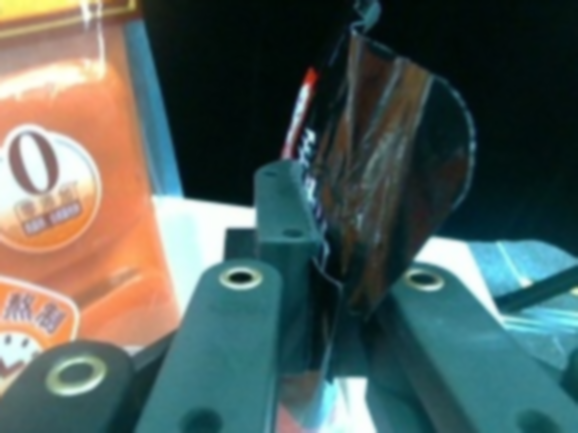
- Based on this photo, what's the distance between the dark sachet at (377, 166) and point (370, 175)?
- roughly 0.2cm
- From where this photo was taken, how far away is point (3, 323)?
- roughly 14.0cm
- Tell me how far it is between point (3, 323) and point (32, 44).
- roughly 8.1cm
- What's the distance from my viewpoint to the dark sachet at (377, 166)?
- roughly 7.2cm
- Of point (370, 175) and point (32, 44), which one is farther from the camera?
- point (32, 44)
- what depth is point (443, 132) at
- roughly 6.2cm
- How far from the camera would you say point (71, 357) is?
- roughly 6.2cm
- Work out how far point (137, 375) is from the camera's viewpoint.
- roughly 6.2cm
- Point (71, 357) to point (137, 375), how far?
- roughly 0.9cm
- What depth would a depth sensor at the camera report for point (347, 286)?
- roughly 7.7cm
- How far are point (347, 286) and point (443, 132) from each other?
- roughly 2.8cm
